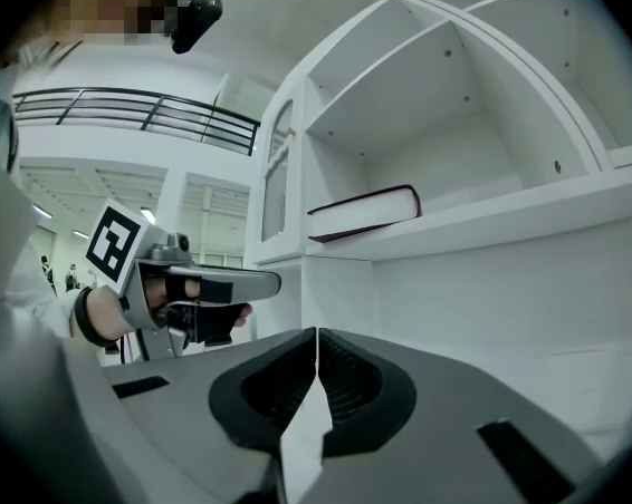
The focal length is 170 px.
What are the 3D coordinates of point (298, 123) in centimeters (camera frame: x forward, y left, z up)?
(38.5, 4.8, 34.4)

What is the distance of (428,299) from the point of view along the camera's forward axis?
343mm

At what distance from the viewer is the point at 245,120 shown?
7.160 feet

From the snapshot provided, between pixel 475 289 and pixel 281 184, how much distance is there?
1.720 ft

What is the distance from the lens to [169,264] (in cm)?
12.0

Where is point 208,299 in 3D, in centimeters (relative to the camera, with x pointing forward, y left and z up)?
(11.7, 8.3, -3.7)

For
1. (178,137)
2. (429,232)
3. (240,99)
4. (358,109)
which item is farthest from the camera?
(240,99)

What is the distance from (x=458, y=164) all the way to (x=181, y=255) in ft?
1.733

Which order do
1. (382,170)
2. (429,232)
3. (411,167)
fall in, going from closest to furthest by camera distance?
1. (429,232)
2. (411,167)
3. (382,170)

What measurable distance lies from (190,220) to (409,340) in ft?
12.854

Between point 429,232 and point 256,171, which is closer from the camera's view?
point 429,232

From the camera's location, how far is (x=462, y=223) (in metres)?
0.129

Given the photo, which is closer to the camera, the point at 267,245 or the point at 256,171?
the point at 267,245

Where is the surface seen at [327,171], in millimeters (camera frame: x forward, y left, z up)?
(398, -29, 203)

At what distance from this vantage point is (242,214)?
3051 millimetres

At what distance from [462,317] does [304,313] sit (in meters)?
0.334

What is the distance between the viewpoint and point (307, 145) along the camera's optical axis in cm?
37.2

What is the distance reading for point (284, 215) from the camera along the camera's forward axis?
1.325 ft

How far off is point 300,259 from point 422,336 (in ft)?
1.122

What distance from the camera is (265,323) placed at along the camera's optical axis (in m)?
0.524

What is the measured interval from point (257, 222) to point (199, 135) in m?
2.437

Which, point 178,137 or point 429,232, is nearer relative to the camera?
point 429,232

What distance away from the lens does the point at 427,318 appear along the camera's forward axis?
0.339m
